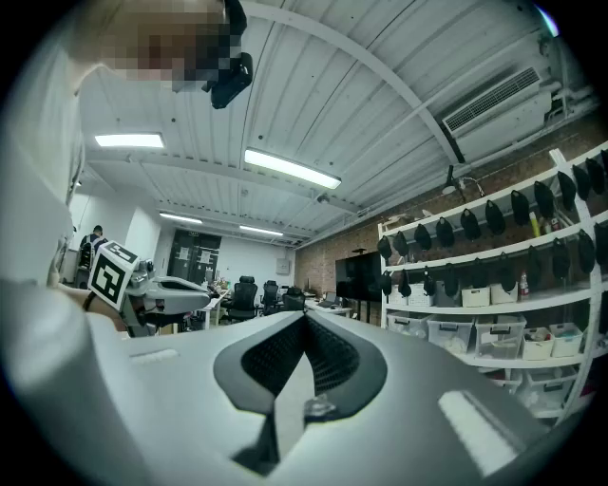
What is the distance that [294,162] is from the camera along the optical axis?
1.425 metres

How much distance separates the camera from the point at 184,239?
436.7 cm

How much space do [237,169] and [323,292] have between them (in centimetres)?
332.6

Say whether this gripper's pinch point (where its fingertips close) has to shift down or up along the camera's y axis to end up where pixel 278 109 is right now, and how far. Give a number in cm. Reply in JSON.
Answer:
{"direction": "up", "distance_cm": 136.5}

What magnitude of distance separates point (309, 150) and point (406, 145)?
1.211 metres

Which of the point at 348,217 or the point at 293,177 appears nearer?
the point at 293,177

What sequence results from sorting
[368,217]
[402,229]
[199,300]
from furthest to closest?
[368,217] > [402,229] > [199,300]

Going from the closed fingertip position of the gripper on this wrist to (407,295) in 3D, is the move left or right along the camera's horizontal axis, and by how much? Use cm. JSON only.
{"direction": "right", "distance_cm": 98.5}

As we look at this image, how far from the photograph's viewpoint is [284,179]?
2229 millimetres

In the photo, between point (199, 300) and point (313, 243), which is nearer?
point (199, 300)

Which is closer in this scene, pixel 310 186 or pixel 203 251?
pixel 310 186

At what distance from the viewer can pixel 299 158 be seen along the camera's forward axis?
178.9cm

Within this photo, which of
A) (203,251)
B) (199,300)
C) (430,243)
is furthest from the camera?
(203,251)

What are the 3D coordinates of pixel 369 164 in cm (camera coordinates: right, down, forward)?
(87.4, -107.5, 178.2)

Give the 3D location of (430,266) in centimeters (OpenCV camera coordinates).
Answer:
(109.5, 22.0, 102.7)

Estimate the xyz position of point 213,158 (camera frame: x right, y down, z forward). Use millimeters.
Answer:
(-1370, -1226, 1719)

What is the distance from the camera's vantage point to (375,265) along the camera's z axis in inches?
72.19

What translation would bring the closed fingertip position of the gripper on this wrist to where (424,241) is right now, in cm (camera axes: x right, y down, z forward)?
(107.0, -5.1, 98.3)

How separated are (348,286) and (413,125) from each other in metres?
2.384

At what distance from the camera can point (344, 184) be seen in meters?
2.275

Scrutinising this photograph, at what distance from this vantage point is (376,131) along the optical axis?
1.259 meters

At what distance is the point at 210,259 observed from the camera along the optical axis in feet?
15.165

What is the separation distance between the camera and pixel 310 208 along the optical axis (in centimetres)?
317.7

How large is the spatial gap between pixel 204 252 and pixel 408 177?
6.121 meters

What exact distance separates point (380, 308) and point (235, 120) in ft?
10.659

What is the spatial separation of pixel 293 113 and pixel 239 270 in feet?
15.896

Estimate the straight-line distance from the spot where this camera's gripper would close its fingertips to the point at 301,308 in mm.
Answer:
3038
